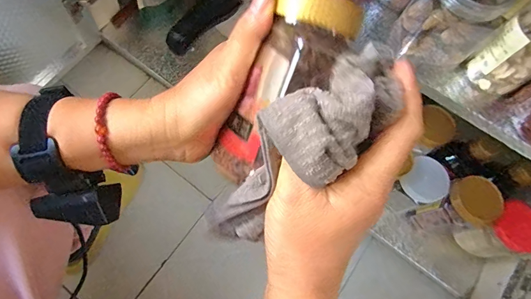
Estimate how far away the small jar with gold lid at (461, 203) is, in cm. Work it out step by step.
Endpoints: (405, 214), (504, 205)
Physical span ≈ 15.8 cm
Apparent span = √((504 − 405)² + (214 − 205)²) = 99 px
Focal length ≈ 370 px
Depth = focal length × physical span / apparent span = 370 × 15.8 / 99 = 59.1 cm
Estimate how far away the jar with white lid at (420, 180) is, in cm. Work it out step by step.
Endpoints: (408, 171), (447, 196)
Physical span ≈ 7.6 cm
Apparent span = √((447 − 408)² + (196 − 171)²) = 46 px
Depth = focal length × physical span / apparent span = 370 × 7.6 / 46 = 61.1 cm
